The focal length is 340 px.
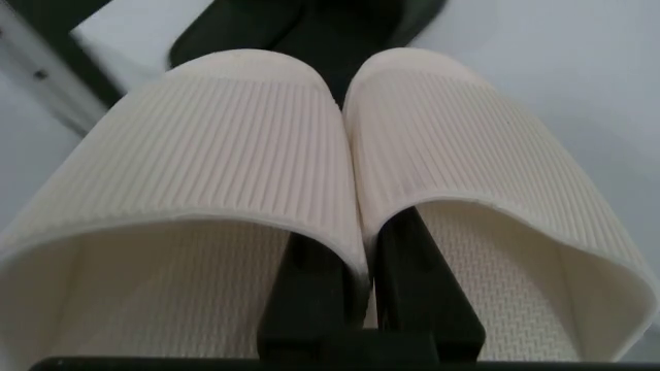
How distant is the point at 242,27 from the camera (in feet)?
1.218

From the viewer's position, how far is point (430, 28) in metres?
0.415

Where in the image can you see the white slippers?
(340, 155)
